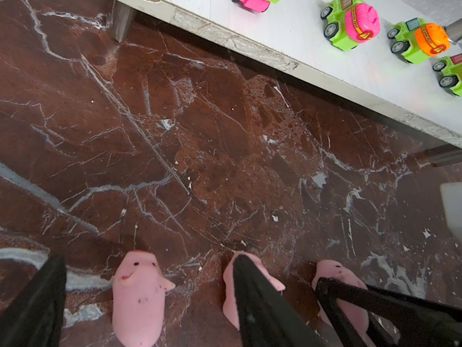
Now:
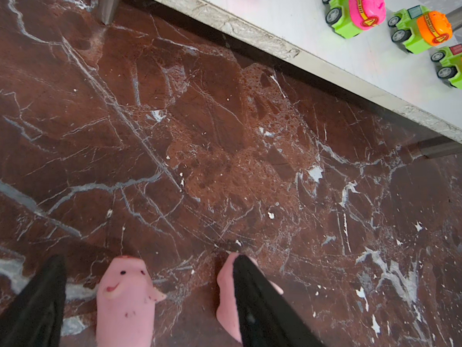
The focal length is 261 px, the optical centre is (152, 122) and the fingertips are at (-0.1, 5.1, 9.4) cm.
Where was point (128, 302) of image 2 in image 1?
[141, 290]
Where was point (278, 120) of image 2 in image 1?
[282, 128]
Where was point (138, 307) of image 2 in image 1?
[150, 294]
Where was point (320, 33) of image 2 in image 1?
[318, 47]
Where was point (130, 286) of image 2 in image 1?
[142, 275]
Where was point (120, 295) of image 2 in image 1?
[134, 283]
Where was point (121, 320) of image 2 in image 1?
[135, 305]
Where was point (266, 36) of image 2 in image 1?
[266, 51]
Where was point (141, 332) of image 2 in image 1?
[153, 317]
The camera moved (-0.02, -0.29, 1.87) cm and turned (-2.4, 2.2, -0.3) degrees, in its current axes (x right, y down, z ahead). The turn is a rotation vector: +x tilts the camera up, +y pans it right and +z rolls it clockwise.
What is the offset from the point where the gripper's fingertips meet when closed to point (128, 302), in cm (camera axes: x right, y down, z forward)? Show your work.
Match in image 1: (141, 290)
Lens distortion: small
With the camera's turn undone = (141, 290) rotated by (2.4, -2.2, 0.3) degrees = (131, 275)
Shift in y = 275 − 302 = -27 px
Pixels from centre = 275 − 122 = 153 px
Depth = (focal length × move down − pixels from centre × move ahead) ÷ shift = (261 × (-0.29) − 153 × 1.87) ÷ (-27) = (-75.69 − 286.11) ÷ (-27) = -361.8 ÷ (-27) = 13.4 cm
Right of the camera ≈ -1.2 cm
Down from the camera ≈ 8.7 cm
Offset = (right, down, depth) − fingertips = (-1.2, 8.7, 13.4) − (-0.1, 5.1, 9.4) = (-1.1, 3.6, 4.0) cm
Between the fingers? no
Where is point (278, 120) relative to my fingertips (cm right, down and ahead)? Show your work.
Match in image 1: (282, 128)
Lens distortion: small
With the camera's turn undone = (282, 128) rotated by (2.4, -2.2, 0.3) degrees = (270, 118)
Shift in x = 270 − 278 = -8 px, too small to triangulate
Depth ≈ 26.4 cm
Right of the camera = (x − centre x) × depth ÷ focal length = (278 − 152) × 26.4 ÷ 261 = 12.7 cm
Down from the camera = (y − centre y) × depth ÷ focal length = (120 − 122) × 26.4 ÷ 261 = -0.2 cm
Offset = (right, down, depth) − fingertips = (12.7, -0.2, 26.4) − (-0.1, 5.1, 9.4) = (12.8, -5.3, 17.0) cm
Between the fingers? no
